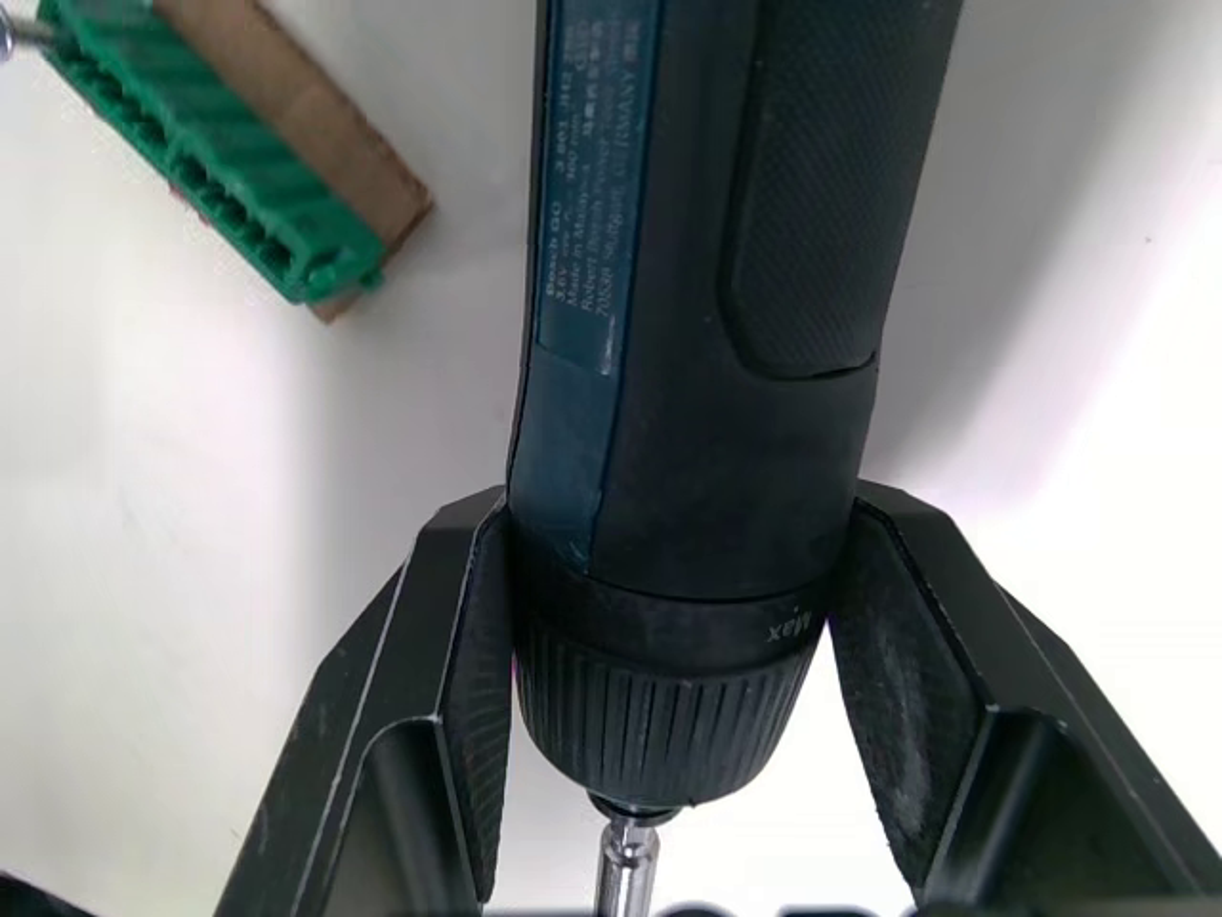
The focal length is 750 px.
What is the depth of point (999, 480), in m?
0.098
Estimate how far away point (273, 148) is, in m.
0.097
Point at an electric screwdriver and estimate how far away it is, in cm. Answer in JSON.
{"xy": [732, 144], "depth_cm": 5.7}
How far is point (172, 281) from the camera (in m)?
0.114
